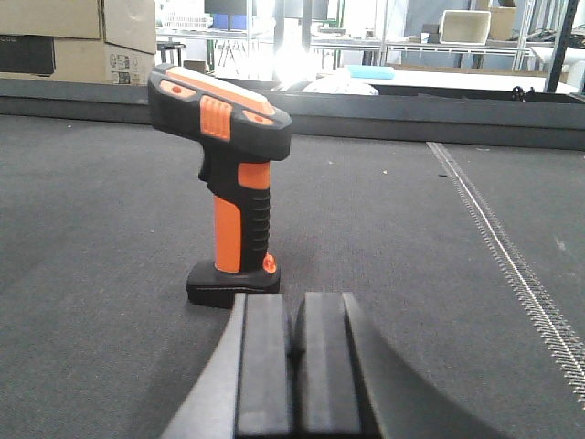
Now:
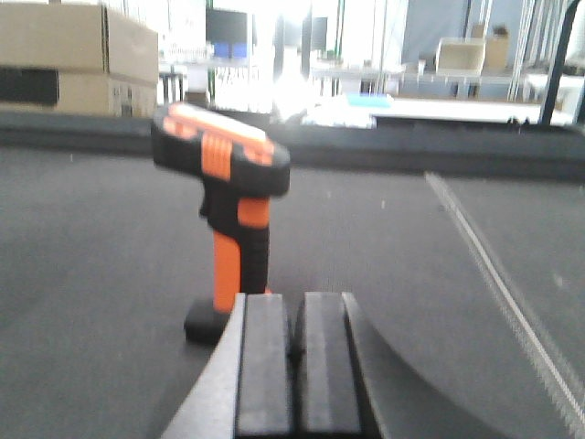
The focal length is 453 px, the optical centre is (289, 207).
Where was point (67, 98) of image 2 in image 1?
[63, 66]
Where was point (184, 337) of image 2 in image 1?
[186, 297]
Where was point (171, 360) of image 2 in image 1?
[173, 319]
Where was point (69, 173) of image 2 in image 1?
[67, 141]
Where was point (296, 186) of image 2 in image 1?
[297, 154]
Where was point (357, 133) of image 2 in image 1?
[359, 102]
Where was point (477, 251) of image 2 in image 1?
[479, 216]
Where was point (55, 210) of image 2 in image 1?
[54, 177]
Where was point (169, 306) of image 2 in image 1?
[170, 268]
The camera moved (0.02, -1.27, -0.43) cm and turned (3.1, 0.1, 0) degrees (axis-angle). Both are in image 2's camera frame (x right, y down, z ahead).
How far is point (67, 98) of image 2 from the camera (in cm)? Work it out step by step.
Same point in image 1: (63, 66)
Lens distortion: small
With the camera's turn undone = (63, 66) rotated by (-3.1, -0.1, 0) degrees = (65, 92)
Shift in y = 92 - 98 = -6 px, too small to triangulate
Depth ~ 96.6 cm
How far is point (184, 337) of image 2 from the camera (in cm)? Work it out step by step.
Same point in image 1: (186, 297)
Lens distortion: small
With the camera's turn undone = (186, 297) rotated by (-3.1, -0.1, 0) degrees = (184, 323)
Shift in y = 323 - 337 = -14 px
Pixels from centre = 323 - 207 = 116 px
Depth = (focal length * move down - pixels from centre * move ahead) / shift = (453 * (-1.27) - 116 * (-0.43)) / (-14) = (-575.31 - (-49.88)) / (-14) = -525.43 / (-14) = 37.5 cm
